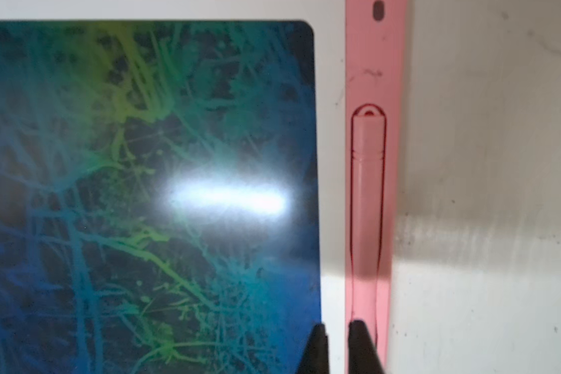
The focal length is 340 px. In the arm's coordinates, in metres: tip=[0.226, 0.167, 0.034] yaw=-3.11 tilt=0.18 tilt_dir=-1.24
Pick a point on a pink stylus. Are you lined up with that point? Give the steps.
Pink stylus: at (368, 211)
Spot straight below the gripper: (334, 286)
Error right in the image ≈ 0.011 m
Error up in the image ≈ 0.028 m
Image right, in the arm's axes = (cos(yaw), sin(yaw)) = (cos(-3.11), sin(-3.11)) = (-1.000, -0.032)
Image up, in the arm's axes = (-sin(yaw), cos(yaw)) = (0.032, -1.000)
Move = error right × image right + error up × image up = 0.011 × (-1.000, -0.032) + 0.028 × (0.032, -1.000) = (-0.010, -0.028) m
Goal = tip + move = (0.226, 0.167) + (-0.010, -0.028) = (0.216, 0.139) m
Length of the move = √((-0.010)² + (-0.028)²) = 0.030 m
Lined up (within 0.02 m)? 0.030 ≥ 0.02, so no
